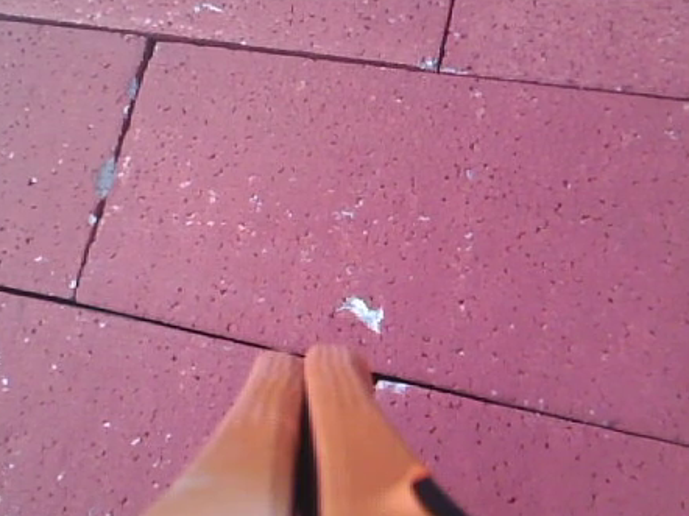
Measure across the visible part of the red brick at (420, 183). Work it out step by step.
Actual span ~ 11.6 cm
Edges: (395, 373), (435, 74)
Span in the image = sqrt((435 - 395)**2 + (373 - 74)**2) = 302 px
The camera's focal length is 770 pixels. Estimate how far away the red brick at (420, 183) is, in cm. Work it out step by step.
Depth = focal length * actual span / span in the image = 770 * 11.6 / 302 = 29.6 cm
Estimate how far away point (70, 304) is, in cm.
31.6
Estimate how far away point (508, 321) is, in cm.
27.0
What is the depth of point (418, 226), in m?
0.288
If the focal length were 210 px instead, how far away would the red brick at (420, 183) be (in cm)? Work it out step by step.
Depth = focal length * actual span / span in the image = 210 * 11.6 / 302 = 8.1 cm
